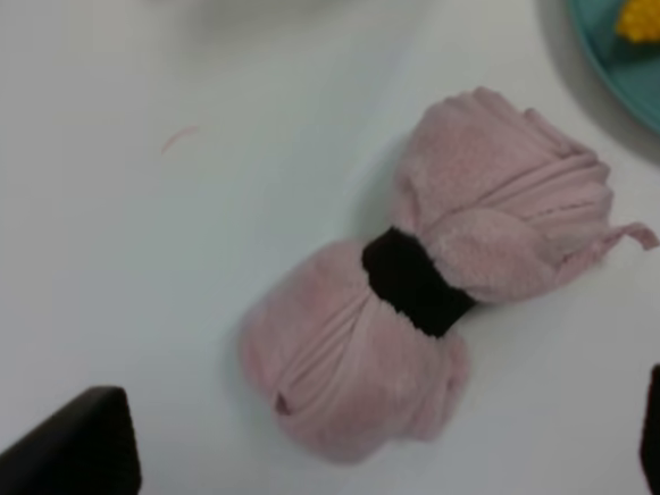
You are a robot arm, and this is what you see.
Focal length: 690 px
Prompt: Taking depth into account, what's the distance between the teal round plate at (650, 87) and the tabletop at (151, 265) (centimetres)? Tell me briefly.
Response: The distance is about 29.7 centimetres.

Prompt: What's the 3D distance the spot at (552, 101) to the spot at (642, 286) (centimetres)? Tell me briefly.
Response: Straight line: 10.5 centimetres.

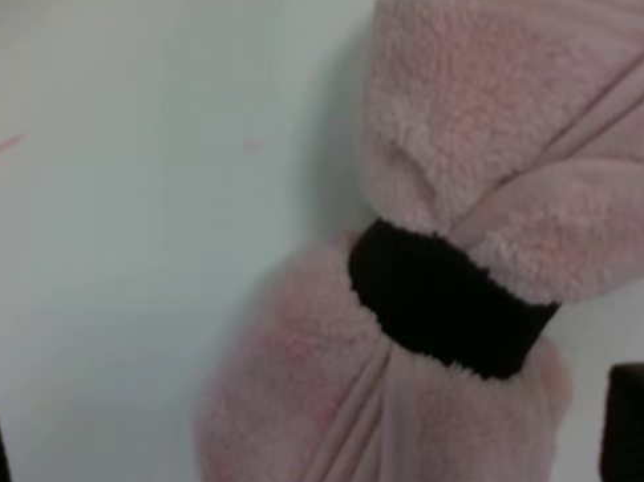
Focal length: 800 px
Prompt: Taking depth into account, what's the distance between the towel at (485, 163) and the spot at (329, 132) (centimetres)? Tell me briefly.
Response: The distance is about 9.8 centimetres.

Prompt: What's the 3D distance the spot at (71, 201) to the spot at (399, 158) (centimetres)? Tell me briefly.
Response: Straight line: 15.4 centimetres.

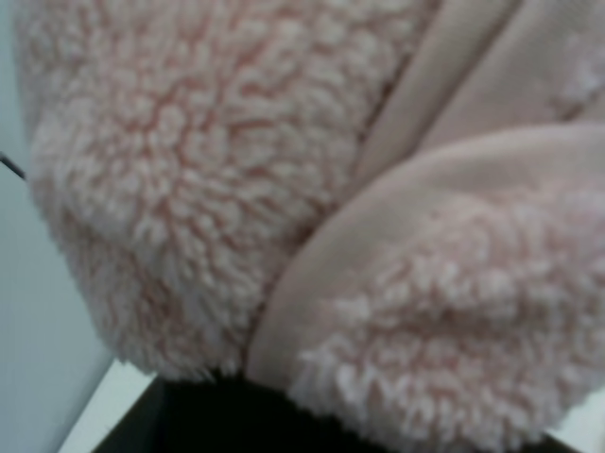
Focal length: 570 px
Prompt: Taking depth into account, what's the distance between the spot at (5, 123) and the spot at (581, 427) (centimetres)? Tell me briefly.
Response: The distance is about 57.0 centimetres.

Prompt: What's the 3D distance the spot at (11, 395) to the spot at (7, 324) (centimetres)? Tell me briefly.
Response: Straight line: 6.1 centimetres.

